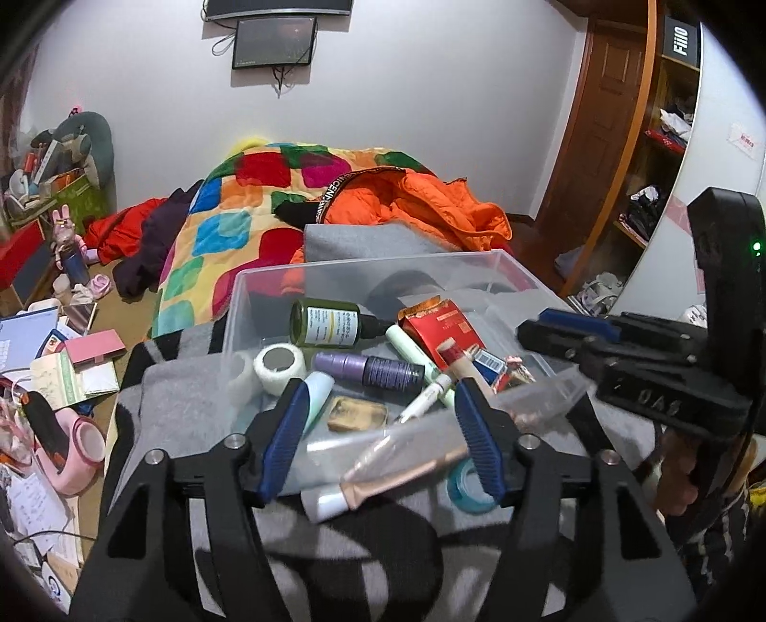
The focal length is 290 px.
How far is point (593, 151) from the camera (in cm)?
147.4
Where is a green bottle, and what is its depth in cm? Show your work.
Location: (326, 323)
Edge pixels: (337, 348), (340, 301)
Span in the image = √((340 − 337)² + (348 − 301)²) = 47 px
True span ≈ 3.8 cm
Depth = focal length × true span ÷ span in the image = 290 × 3.8 ÷ 47 = 23.4 cm
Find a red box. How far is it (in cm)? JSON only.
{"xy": [443, 328], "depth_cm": 25.8}
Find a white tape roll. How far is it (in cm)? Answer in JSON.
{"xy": [280, 364], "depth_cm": 21.2}
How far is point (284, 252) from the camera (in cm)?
49.1
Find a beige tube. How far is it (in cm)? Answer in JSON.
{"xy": [407, 474], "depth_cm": 14.6}
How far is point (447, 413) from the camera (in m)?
0.133
